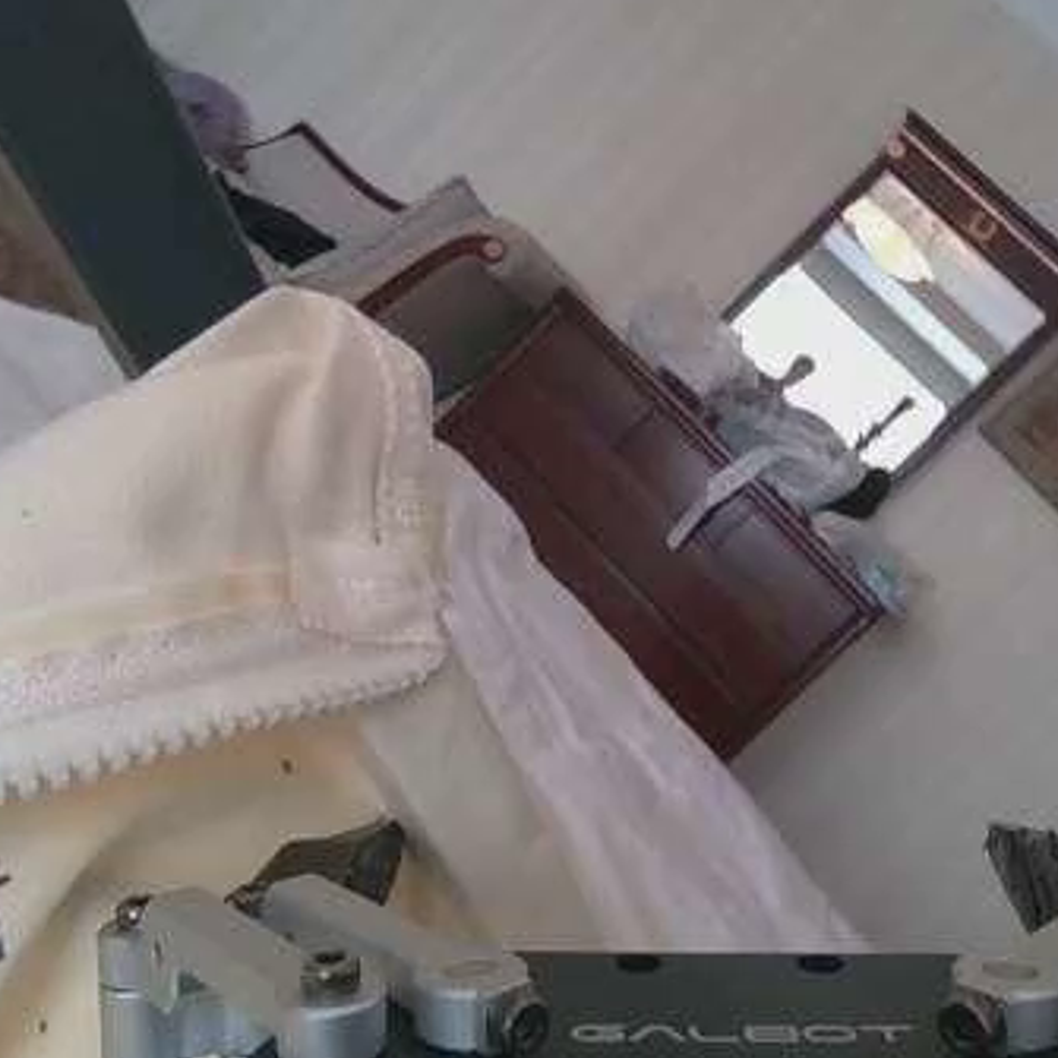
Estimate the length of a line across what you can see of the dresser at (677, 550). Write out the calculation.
Actual span: about 114.0 cm
Edge pixels: (500, 366), (807, 684)
Span in the image = sqrt((807 - 500)^2 + (684 - 366)^2) = 442 px
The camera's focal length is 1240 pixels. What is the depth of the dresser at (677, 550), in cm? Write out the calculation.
Distance = focal length * actual span / span in the image = 1240 * 114.0 / 442 = 319.8 cm
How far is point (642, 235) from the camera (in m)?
3.696
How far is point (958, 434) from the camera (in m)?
3.434
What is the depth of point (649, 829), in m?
1.161
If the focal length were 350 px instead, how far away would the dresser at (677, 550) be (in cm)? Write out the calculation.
Distance = focal length * actual span / span in the image = 350 * 114.0 / 442 = 90.3 cm
